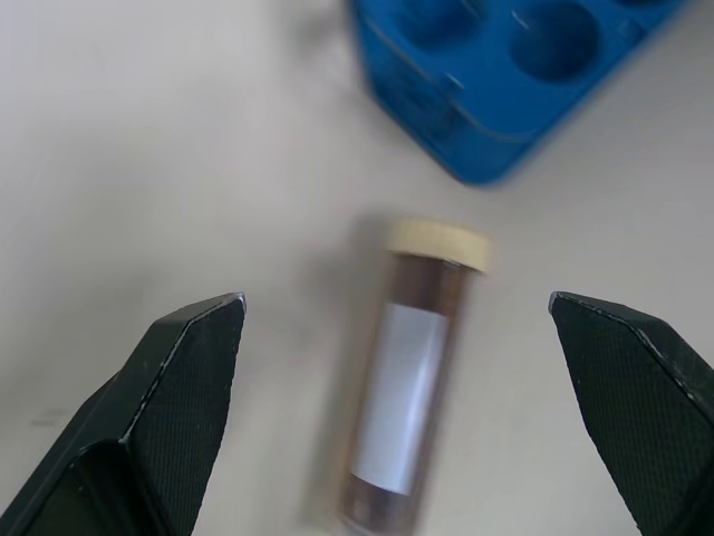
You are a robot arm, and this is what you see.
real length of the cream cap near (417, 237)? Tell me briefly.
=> About 3.3 cm, I think.
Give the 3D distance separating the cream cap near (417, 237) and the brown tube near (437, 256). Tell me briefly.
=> Close to 1.0 cm.
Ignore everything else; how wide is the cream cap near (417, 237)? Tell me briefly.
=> I'd estimate 1.2 cm.
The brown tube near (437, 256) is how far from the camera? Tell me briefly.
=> 14.2 cm.
